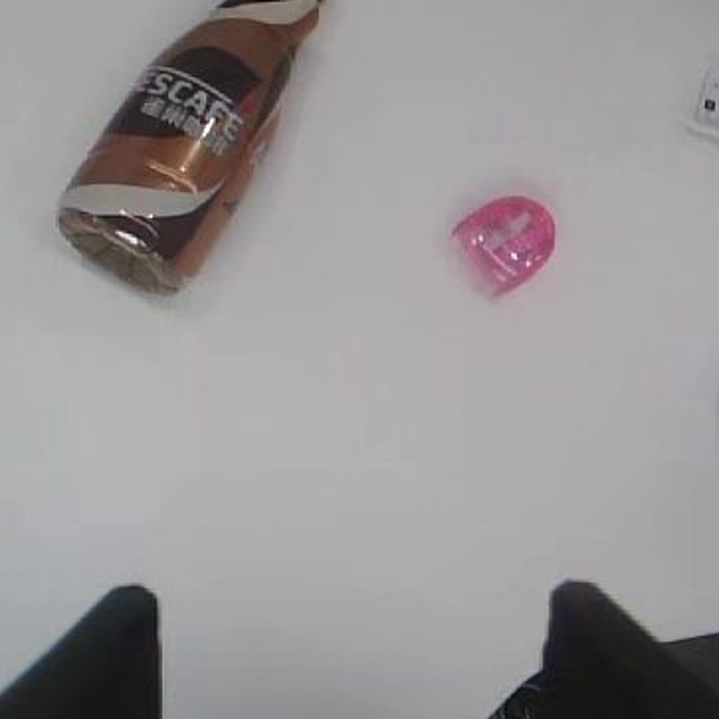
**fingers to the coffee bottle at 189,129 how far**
Approx. 28.1 centimetres

